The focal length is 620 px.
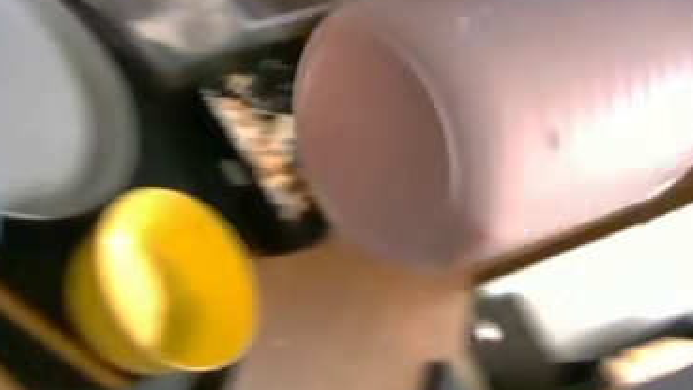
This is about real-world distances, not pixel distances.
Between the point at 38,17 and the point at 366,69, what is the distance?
398 millimetres

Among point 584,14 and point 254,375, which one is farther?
point 254,375

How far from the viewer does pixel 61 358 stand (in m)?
0.35

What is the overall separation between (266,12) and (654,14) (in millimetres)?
658

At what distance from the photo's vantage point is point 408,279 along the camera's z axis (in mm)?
791

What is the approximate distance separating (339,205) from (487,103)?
0.04 metres

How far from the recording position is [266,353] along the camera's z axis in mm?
501

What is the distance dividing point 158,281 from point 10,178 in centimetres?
11.1

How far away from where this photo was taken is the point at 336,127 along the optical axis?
139 mm

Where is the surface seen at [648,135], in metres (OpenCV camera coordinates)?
(0.069, -0.014, 0.134)

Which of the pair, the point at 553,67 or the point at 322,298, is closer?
the point at 553,67

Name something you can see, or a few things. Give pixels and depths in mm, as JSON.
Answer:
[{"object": "cup", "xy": [527, 91], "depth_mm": 119}]

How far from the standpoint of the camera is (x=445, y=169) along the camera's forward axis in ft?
0.40

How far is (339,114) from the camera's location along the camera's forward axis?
0.449ft

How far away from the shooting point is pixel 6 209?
363 millimetres

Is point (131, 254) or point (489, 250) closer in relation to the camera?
point (489, 250)

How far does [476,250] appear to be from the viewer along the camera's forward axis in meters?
0.13

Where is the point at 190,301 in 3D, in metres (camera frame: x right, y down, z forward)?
(-0.107, 0.074, 0.435)
